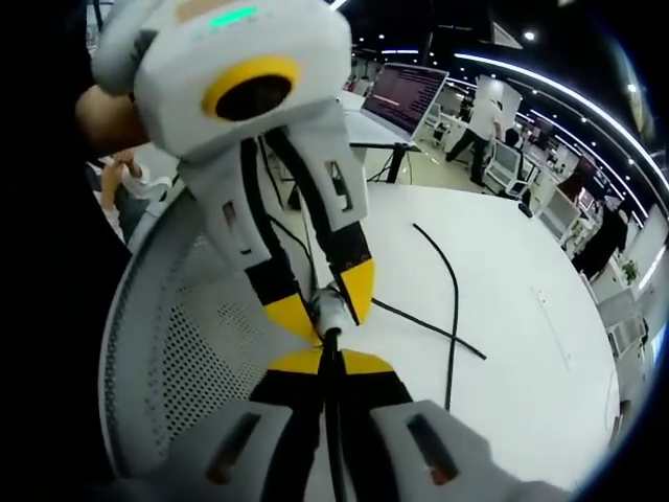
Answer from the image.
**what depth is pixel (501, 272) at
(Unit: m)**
About 0.446 m from the camera.

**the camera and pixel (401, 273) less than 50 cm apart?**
yes

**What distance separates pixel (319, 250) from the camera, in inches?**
Roughly 16.2 in.

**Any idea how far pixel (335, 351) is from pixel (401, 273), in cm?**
Roughly 31.5 cm.

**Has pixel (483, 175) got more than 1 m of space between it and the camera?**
yes

